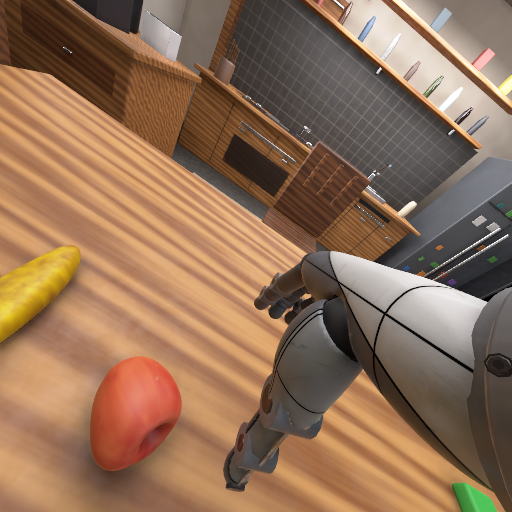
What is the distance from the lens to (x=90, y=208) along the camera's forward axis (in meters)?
0.432

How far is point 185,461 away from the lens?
0.254 m

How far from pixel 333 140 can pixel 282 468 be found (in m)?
3.378

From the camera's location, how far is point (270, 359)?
41.5cm

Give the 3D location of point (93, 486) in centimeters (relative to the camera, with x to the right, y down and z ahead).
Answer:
(-16.2, 22.9, 20.8)

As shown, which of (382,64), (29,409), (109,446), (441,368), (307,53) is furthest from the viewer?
(307,53)

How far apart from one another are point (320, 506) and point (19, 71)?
1.263 m

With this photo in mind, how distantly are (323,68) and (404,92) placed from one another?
1003mm

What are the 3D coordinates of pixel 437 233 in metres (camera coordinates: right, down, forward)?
(2.242, -0.278, 2.584)

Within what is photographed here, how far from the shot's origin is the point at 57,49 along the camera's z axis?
142.6cm

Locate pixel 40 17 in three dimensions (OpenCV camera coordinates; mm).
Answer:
(-1395, -1544, 1354)

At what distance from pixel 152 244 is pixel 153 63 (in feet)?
5.684

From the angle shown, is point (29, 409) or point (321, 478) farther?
point (321, 478)

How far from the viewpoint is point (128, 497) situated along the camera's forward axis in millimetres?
215

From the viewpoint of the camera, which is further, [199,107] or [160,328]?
[199,107]

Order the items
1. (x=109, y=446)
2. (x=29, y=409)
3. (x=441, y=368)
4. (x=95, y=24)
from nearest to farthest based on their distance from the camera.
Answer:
(x=441, y=368)
(x=109, y=446)
(x=29, y=409)
(x=95, y=24)

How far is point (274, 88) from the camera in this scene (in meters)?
2.757

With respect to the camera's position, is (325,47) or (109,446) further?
(325,47)

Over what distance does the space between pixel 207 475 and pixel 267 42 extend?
3.676 meters

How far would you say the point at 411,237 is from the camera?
2939 mm

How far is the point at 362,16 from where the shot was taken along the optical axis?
8.477 feet

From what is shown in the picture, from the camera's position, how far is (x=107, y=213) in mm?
446

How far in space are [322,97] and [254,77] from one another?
0.929 metres
